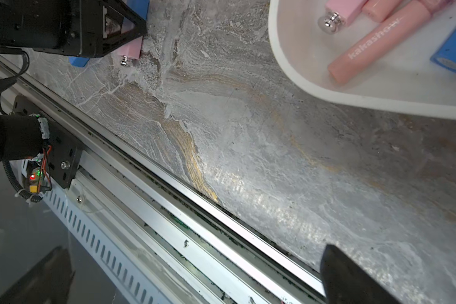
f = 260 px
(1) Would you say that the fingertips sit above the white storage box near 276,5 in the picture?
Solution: No.
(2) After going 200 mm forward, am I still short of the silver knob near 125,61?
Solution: yes
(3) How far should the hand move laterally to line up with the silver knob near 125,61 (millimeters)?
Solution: My estimate is 97 mm left.
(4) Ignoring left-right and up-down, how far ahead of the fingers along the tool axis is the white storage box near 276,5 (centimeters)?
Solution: 11.6 cm along the approach axis.
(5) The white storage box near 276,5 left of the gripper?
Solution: no
